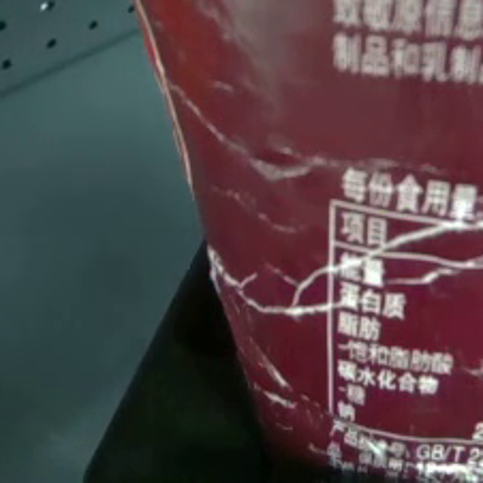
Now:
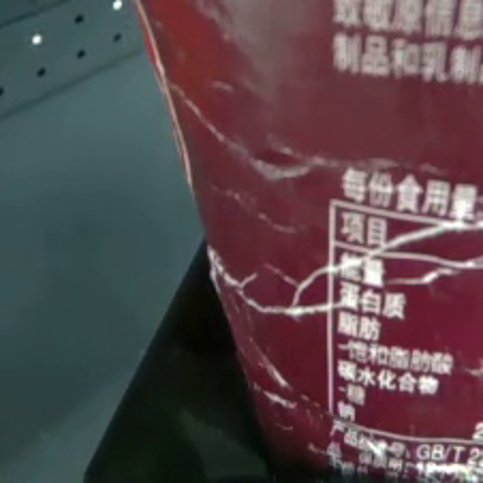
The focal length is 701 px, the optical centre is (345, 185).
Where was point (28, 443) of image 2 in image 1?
[41, 443]
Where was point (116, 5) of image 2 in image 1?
out of view
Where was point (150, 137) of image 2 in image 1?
[164, 116]
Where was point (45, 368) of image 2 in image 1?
[58, 363]
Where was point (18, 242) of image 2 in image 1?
[26, 226]
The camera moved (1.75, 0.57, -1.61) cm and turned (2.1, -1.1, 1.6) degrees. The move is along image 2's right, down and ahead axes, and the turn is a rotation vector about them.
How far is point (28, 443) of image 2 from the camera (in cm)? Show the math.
Match in image 1: (41, 443)
Lens distortion: small
Corrected for the turn = (41, 443) rotated by (-2.1, 1.1, -1.6) degrees = (60, 479)
Disparity in y = 479 - 443 = 36 px
Pixels from centre = 479 - 185 = 294 px
Depth = (focal length * move down - pixels from centre * move ahead) / disparity = (701 * 0.57 - 294 * (-1.61)) / 36 = (399.57 - (-473.34)) / 36 = 872.91 / 36 = 24.2 cm
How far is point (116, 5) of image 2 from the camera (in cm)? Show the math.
Match in image 1: out of view, so can't triangulate
Depth by eye ≈ 36.5 cm
